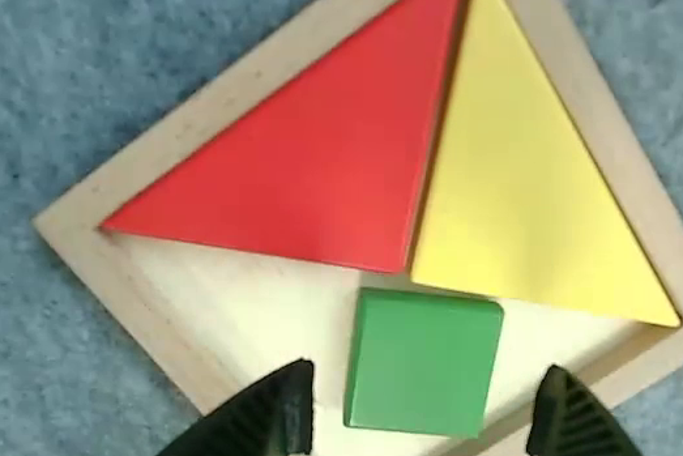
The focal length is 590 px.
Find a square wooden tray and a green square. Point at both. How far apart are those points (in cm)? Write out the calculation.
Square wooden tray: at (187, 359), depth ~ 14.1 cm
Green square: at (423, 362), depth ~ 14.1 cm
Offset across the image ~ 5.7 cm
Depth offset = 14.1 - 14.1 = 0.0 cm
Distance = sqrt(offset across the image**2 + depth offset**2) = sqrt(5.7**2 + 0.0**2) = 5.7 cm
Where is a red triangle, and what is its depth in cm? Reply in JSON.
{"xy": [317, 163], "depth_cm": 12.8}
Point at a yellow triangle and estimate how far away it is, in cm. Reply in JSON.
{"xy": [519, 203], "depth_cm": 13.3}
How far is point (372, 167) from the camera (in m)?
0.129
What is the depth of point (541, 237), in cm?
13.5
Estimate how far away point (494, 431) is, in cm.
15.5
